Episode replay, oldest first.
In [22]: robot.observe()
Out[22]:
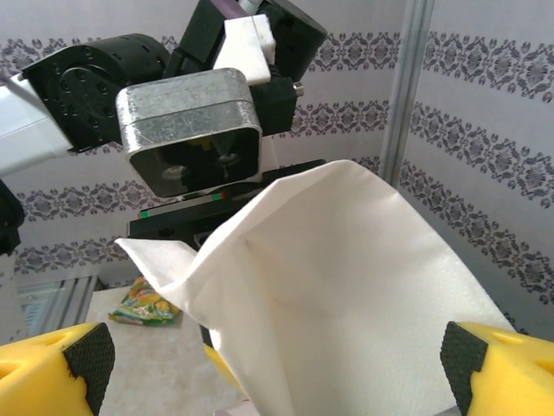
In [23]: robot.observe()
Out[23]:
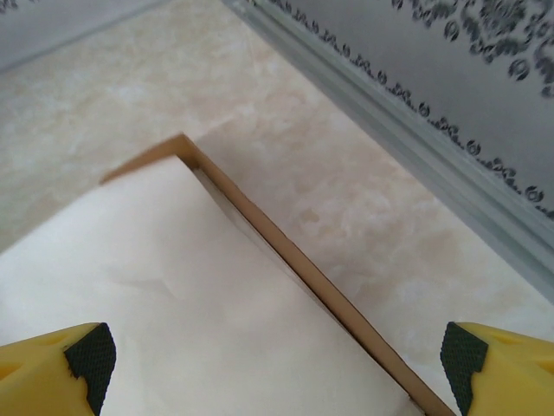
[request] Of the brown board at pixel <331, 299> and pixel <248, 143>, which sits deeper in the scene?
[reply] That's pixel <248, 143>.
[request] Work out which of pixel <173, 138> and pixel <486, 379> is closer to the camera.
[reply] Should be pixel <486, 379>.
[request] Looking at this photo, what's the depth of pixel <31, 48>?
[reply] It's 406 mm away.
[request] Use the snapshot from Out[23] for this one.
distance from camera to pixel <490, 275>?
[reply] 203 mm from the camera.
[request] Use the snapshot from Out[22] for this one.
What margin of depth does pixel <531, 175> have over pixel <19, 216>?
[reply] I'd say 132 mm.
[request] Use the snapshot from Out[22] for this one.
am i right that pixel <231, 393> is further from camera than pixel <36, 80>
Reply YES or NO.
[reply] YES
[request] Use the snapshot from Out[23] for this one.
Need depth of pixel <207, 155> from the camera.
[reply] Maybe 278 mm.
